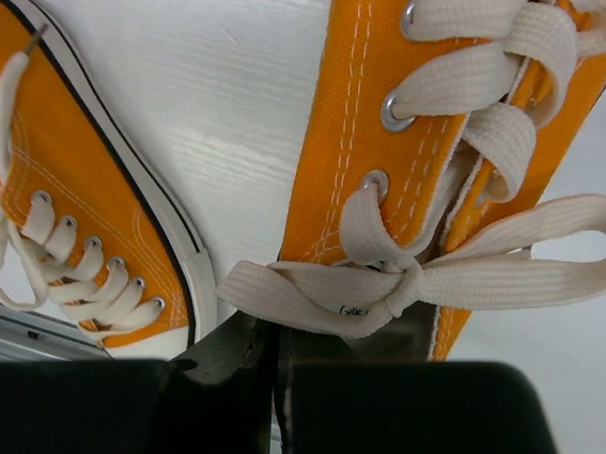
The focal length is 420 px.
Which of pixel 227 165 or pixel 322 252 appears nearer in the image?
pixel 322 252

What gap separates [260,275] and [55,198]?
155 millimetres

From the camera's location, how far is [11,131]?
19.0 cm

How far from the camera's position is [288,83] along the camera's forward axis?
0.225 meters

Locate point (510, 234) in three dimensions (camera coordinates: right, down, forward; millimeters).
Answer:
(51, 2, 104)

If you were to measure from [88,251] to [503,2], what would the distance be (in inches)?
8.18

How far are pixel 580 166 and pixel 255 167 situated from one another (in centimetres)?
17.5

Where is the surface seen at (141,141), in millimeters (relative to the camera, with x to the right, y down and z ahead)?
(-96, -51, 248)

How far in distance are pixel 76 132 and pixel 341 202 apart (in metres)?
0.172

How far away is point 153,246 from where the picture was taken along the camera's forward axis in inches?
9.48

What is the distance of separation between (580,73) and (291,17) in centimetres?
14.9

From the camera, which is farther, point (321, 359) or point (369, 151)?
point (369, 151)

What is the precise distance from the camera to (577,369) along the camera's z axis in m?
0.274

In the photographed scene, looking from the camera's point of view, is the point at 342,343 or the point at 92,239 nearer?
the point at 342,343

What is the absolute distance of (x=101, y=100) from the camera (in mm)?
236

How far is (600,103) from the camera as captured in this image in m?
0.209

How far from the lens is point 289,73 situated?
0.222m

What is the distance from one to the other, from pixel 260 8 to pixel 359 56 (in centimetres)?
14.3

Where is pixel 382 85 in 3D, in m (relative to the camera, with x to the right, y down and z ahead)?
(0.018, -0.031, 0.094)

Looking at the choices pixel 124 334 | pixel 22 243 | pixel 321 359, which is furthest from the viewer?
pixel 124 334

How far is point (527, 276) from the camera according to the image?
10.2cm

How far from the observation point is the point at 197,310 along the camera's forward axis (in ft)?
0.858

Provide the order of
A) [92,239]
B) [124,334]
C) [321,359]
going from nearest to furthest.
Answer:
[321,359], [92,239], [124,334]
